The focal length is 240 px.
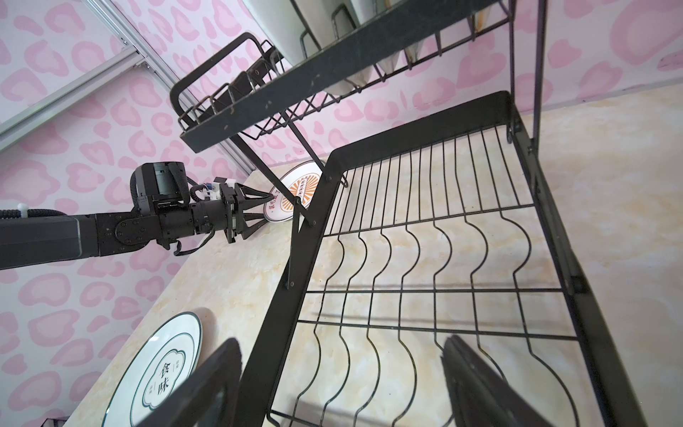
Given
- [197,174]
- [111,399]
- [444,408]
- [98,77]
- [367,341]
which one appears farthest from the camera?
[197,174]

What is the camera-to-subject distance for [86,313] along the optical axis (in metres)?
0.560

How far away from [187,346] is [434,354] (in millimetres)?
417

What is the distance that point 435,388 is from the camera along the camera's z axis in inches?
8.42

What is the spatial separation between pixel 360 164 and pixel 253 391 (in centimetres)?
35.9

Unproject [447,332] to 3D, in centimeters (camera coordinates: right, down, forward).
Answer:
(10.6, 10.7, 23.3)

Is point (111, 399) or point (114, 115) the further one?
point (114, 115)

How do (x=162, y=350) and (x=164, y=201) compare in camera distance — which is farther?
(x=162, y=350)

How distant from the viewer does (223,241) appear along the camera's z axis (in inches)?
23.85

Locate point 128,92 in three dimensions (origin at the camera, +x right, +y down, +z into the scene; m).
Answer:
(-0.543, -0.296, 0.614)

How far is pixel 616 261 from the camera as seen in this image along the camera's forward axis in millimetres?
206

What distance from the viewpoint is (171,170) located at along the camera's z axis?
0.410 metres

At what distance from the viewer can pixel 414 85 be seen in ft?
1.416

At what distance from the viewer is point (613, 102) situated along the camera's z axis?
302 mm

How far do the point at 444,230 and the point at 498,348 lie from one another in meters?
0.129

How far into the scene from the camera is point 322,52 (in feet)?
0.430

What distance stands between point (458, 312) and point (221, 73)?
0.696 m

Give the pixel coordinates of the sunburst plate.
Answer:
(299,192)
